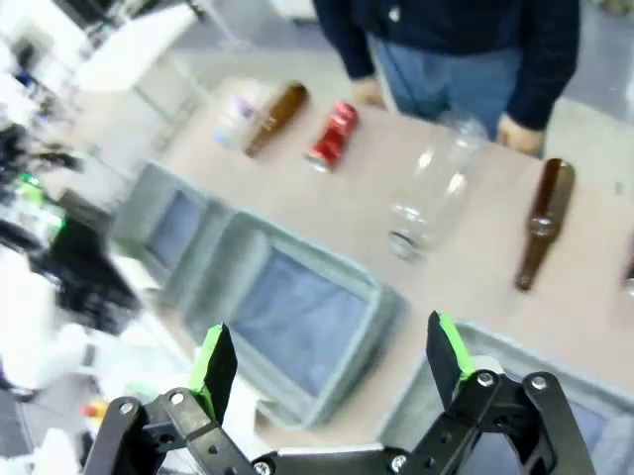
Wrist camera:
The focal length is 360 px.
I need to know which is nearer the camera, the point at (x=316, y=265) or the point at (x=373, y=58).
point at (x=316, y=265)
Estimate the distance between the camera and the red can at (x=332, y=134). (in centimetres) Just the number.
61.3
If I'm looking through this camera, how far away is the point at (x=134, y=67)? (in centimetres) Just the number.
124.5
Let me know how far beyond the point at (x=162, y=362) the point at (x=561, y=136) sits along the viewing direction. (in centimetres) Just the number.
50.9
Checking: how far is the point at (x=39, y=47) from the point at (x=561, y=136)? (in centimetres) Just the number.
478.2
